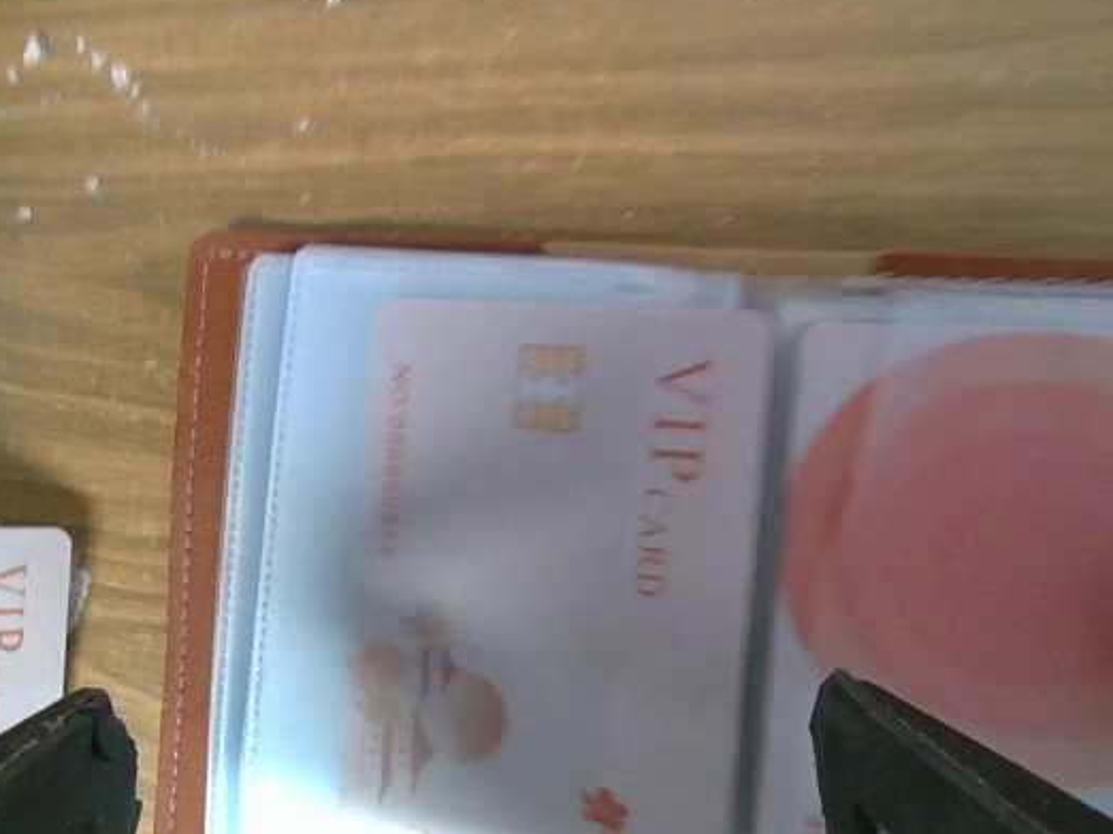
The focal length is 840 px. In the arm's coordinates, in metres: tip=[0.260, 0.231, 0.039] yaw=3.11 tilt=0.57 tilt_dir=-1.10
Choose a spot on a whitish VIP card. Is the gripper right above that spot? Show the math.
Whitish VIP card: at (555, 562)
Going straight down, the gripper lands at: (516, 693)
Gap right in the image: about 0.005 m
Gap up in the image: about 0.018 m
Image right, in the arm's axes = (cos(yaw), sin(yaw)) = (cos(3.11), sin(3.11)) = (-1.000, 0.032)
Image up, in the arm's axes = (-sin(yaw), cos(yaw)) = (-0.032, -1.000)
Move = gap right * image right + gap up * image up = 0.005 * (-1.000, 0.032) + 0.018 * (-0.032, -1.000) = (-0.006, -0.018) m
Goal = tip + move = (0.260, 0.231) + (-0.006, -0.018) = (0.254, 0.213) m
Distance to move = sqrt((-0.006)^2 + (-0.018)^2) = 0.019 m
Lined up (within 0.02 m)? 0.019 < 0.02, so yes
